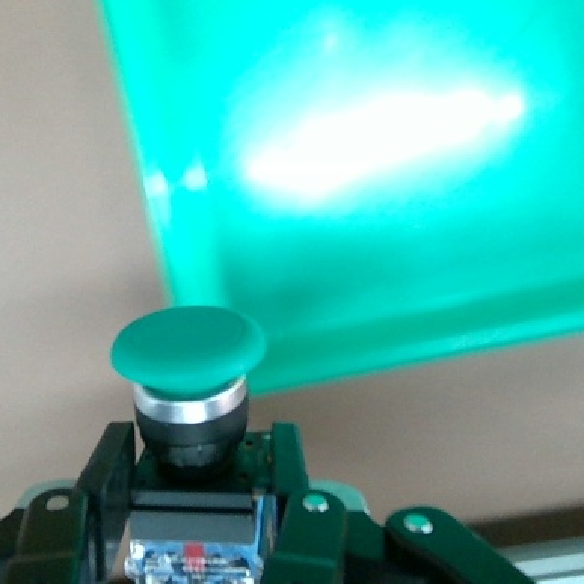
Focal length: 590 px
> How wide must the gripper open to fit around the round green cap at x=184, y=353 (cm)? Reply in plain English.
The round green cap at x=184, y=353 is approximately 3.9 cm in width.
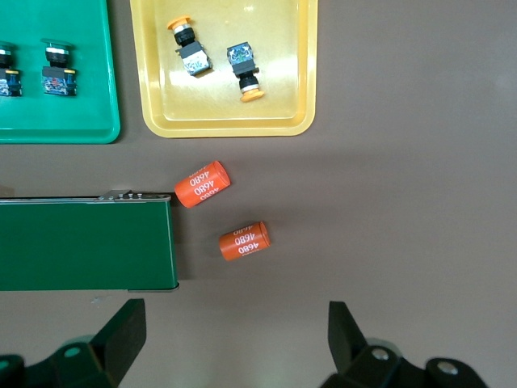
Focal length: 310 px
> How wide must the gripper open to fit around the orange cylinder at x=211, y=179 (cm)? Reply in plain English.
The orange cylinder at x=211, y=179 is approximately 4.2 cm in width.
